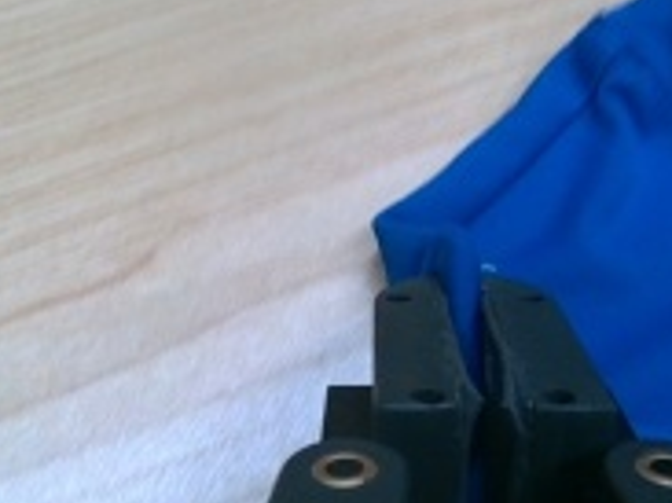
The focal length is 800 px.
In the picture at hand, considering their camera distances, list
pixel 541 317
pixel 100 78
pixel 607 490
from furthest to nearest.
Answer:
pixel 100 78 > pixel 541 317 > pixel 607 490

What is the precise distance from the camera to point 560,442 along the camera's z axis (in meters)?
0.074

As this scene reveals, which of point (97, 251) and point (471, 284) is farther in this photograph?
point (97, 251)

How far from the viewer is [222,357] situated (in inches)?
4.67

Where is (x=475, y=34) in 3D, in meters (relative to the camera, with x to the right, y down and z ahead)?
(0.028, -0.043, 0.160)

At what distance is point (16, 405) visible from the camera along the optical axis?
4.51 inches

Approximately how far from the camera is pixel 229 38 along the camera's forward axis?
0.520 ft

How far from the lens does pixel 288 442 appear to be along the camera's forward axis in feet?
0.364

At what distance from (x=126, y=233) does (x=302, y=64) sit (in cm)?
4.8

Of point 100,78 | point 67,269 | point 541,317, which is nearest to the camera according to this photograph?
point 541,317

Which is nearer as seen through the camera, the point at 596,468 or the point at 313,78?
the point at 596,468

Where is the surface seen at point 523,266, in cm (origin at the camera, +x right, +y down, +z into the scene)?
(2.7, 0.2, 11.3)

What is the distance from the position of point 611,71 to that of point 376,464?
0.101 meters

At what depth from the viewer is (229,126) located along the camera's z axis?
14.5cm

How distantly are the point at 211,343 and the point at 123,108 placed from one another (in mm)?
52

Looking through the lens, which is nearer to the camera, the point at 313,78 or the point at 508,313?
the point at 508,313

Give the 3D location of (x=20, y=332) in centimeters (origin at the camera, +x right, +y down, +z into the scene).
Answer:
(-4.7, 1.2, 12.1)

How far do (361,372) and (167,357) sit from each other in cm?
2.9

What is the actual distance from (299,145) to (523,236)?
0.149 feet

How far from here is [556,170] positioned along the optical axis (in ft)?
0.421

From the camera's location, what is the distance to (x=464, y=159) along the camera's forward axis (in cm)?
13.4

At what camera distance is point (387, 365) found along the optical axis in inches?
3.27

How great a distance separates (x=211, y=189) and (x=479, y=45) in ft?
0.201
